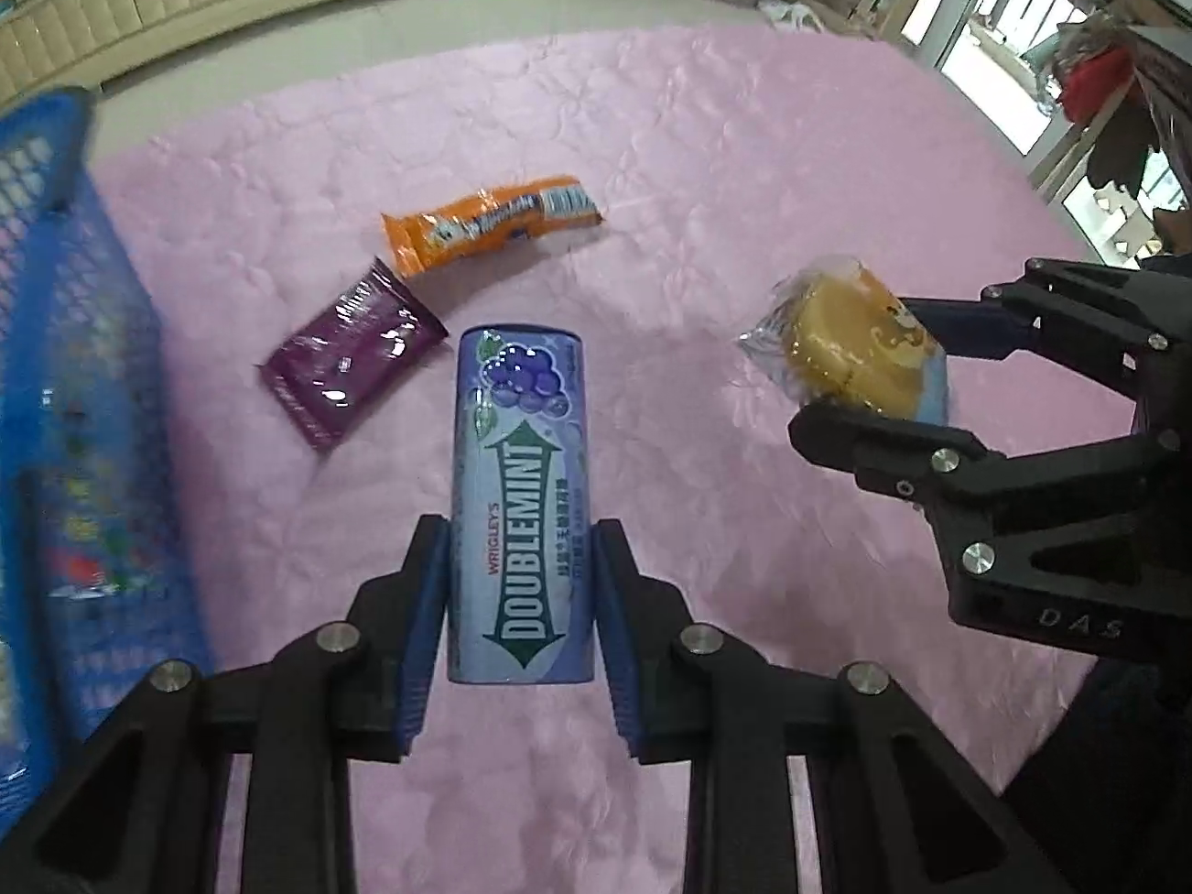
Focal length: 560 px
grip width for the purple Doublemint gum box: 2.8 cm
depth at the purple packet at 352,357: 23.3 cm
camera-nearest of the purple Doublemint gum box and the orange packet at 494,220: the purple Doublemint gum box
